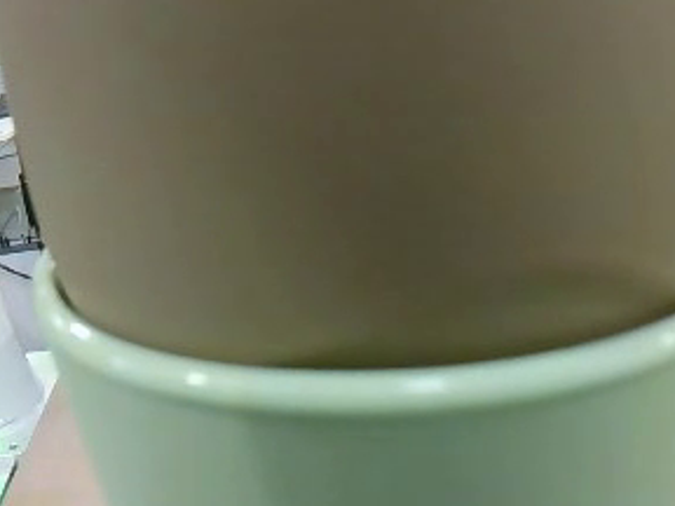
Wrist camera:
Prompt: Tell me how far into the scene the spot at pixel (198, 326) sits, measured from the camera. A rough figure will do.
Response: 6 cm or so.

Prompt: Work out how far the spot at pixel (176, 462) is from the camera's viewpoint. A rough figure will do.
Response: It's about 6 cm away.

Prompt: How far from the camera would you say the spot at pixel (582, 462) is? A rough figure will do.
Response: 6 cm from the camera.

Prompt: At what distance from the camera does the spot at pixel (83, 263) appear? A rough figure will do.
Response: Around 7 cm.

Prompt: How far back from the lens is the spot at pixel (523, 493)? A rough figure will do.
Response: I'd estimate 6 cm.

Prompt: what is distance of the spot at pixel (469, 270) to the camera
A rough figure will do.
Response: Depth: 6 cm.

